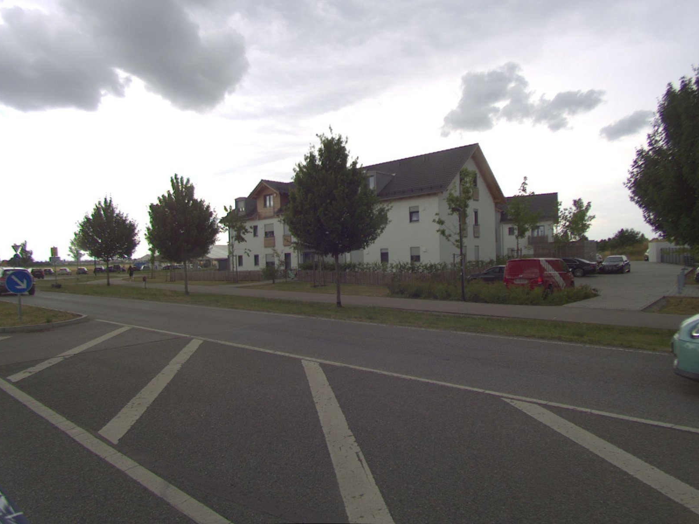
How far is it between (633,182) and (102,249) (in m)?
32.6

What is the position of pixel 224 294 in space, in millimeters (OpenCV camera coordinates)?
(-7957, 1989, 27344)

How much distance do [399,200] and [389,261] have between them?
456 cm

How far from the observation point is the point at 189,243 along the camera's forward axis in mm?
24500

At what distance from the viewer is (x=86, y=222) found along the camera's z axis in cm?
3182

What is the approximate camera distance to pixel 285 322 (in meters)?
11.4

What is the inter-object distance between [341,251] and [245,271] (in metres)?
29.3

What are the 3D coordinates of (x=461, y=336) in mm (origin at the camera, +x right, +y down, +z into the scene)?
(2245, 1458, 8915)

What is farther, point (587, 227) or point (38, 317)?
point (587, 227)

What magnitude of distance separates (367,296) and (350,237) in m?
6.58

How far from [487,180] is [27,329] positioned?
3386cm

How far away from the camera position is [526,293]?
20.0m

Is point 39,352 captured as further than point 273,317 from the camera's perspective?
No

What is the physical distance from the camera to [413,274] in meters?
27.5

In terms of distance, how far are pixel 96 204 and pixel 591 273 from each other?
38.8 meters

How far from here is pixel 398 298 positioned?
21928 millimetres

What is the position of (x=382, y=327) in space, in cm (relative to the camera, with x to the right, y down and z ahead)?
(75, 150, 1031)

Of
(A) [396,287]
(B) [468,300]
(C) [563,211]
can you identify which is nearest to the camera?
(B) [468,300]

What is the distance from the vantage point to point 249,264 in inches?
1746

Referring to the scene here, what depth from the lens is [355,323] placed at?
36.0 ft

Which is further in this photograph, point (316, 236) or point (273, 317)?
point (316, 236)

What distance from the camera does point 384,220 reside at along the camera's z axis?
683 inches

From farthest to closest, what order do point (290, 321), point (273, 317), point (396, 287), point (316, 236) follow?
1. point (396, 287)
2. point (316, 236)
3. point (273, 317)
4. point (290, 321)
